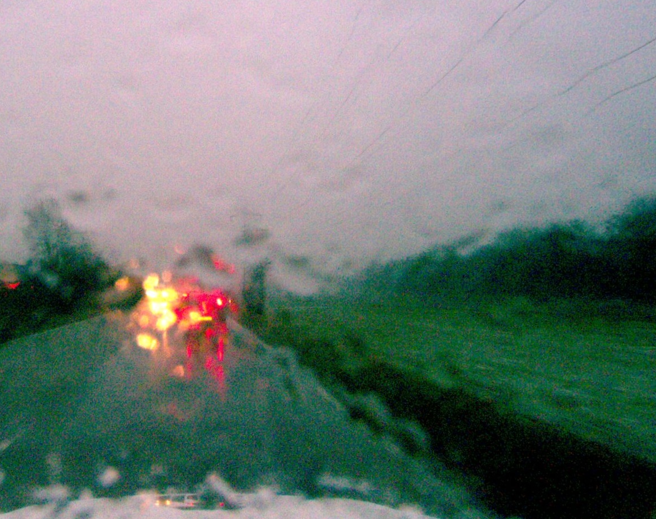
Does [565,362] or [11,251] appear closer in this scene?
[565,362]

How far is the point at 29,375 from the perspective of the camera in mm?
8807

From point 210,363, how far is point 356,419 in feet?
43.2

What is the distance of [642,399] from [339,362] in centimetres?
1737

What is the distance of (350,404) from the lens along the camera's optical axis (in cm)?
757

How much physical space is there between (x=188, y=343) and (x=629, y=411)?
15.5 meters

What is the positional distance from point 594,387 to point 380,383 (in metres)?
20.9

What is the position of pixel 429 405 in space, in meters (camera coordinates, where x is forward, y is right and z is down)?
(7.22, 1.15, 1.79)

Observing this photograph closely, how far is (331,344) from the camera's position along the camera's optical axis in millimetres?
13921

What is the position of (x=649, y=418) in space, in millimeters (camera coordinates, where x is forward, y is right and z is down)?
(21115, 10082, 5264)

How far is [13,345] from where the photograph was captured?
575 inches

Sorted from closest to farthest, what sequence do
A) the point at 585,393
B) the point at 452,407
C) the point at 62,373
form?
1. the point at 452,407
2. the point at 62,373
3. the point at 585,393

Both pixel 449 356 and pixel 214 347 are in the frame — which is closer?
pixel 214 347

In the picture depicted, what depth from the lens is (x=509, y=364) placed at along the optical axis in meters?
33.3

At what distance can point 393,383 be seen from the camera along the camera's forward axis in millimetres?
9017

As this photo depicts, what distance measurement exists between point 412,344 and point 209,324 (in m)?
29.5

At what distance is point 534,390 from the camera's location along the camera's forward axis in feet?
86.2

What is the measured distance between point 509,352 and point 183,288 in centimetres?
2519

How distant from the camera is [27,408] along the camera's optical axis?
627cm

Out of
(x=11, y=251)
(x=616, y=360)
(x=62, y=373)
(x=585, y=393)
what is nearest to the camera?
(x=62, y=373)

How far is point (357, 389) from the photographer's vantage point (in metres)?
8.35

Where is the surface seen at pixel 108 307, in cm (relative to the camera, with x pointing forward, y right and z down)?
(3891, -1677, 362)

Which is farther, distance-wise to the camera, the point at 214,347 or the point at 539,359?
the point at 539,359
